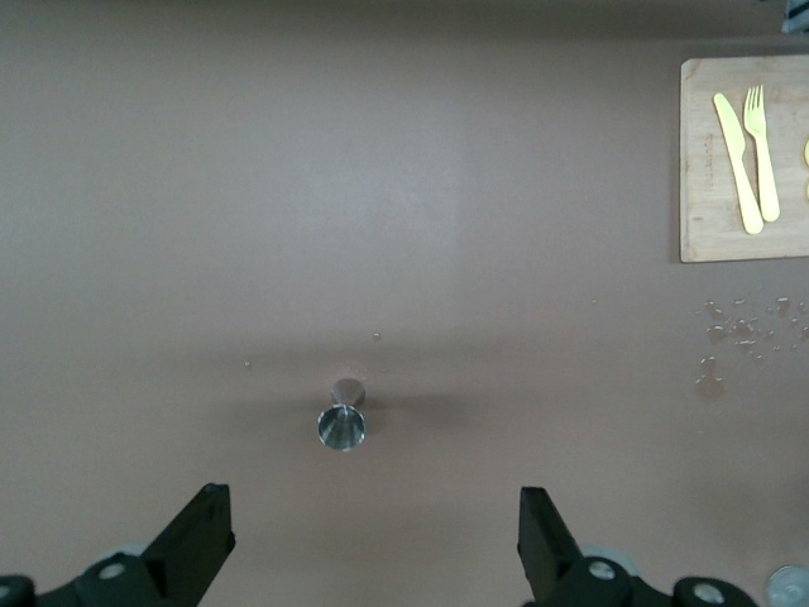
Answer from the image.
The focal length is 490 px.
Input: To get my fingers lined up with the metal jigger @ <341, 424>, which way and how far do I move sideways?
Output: About 2.3 inches to the left.
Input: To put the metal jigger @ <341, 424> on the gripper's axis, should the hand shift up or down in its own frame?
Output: Go down.
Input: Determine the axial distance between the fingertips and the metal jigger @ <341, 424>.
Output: About 12.7 inches along the axis.
